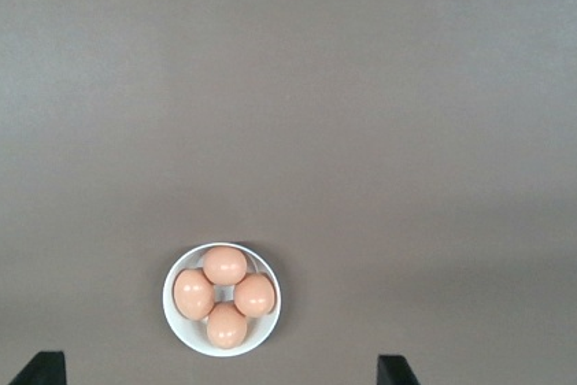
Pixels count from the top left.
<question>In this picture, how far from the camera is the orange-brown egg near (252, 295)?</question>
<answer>52.0 cm</answer>
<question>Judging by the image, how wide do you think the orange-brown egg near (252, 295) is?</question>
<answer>3.9 cm</answer>
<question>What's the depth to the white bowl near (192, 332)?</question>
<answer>54.5 cm</answer>
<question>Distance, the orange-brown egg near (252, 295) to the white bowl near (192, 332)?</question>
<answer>8.0 cm</answer>
